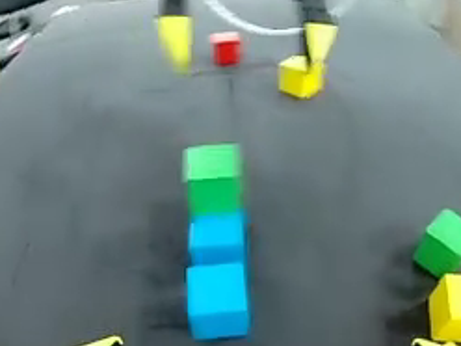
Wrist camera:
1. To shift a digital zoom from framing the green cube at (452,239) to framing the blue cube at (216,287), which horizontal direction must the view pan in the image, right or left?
left
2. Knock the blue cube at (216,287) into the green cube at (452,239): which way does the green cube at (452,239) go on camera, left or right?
right
